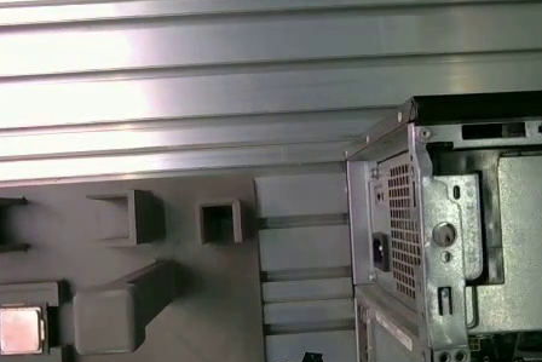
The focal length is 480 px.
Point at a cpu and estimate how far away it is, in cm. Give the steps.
Location: (21, 331)
Edge pixels: (21, 306), (21, 354)
Size in pixels = 354 - 306 = 48 px
Physical size ~ 3.4 cm
Distance from the camera = focal length * physical size / size in pixels = 480 * 3.4 / 48 = 34.0 cm
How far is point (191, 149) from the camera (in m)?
0.367
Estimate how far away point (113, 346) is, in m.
0.215
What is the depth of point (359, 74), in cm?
36.9
